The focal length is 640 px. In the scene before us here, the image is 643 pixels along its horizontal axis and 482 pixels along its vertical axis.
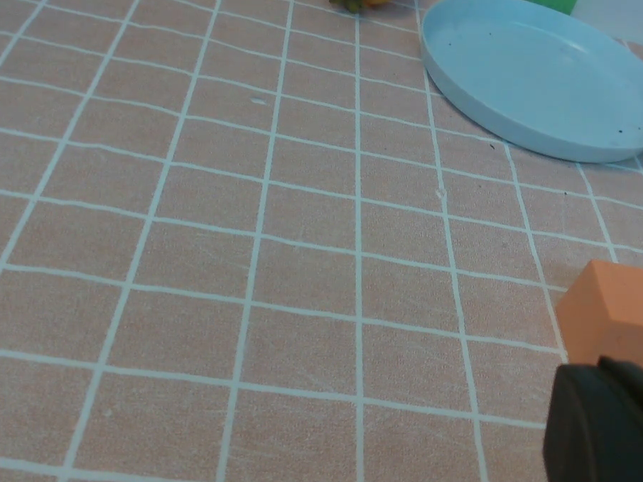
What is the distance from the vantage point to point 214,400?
220mm

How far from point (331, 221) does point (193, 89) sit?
0.113 m

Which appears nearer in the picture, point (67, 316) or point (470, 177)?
point (67, 316)

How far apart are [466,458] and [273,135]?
187mm

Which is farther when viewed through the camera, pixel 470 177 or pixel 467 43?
pixel 467 43

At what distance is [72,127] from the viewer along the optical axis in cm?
29.9

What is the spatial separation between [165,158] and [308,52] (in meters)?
0.148

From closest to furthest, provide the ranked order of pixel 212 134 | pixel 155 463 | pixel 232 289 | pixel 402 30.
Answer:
pixel 155 463 < pixel 232 289 < pixel 212 134 < pixel 402 30

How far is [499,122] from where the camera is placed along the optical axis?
0.387 meters

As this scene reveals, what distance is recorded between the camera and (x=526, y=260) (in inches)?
12.51

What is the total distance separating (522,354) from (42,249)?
0.198m

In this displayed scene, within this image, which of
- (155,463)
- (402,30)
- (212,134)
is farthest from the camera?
(402,30)

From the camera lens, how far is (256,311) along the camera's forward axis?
0.251 m

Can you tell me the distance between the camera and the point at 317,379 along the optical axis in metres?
0.236

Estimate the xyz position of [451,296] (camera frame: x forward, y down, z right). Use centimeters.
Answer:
(28.5, 2.5, 5.8)

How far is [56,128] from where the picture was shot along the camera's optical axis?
11.64 inches

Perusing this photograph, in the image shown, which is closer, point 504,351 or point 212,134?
point 504,351

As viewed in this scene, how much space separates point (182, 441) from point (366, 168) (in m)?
0.179

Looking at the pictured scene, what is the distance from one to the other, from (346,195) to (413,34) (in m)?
0.203

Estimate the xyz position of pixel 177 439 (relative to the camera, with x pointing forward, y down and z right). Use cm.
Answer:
(20.7, 6.4, -4.6)

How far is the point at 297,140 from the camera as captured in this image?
338 millimetres

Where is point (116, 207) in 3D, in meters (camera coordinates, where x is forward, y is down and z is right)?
(0.270, -0.014, -0.085)

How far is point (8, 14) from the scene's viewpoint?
351mm
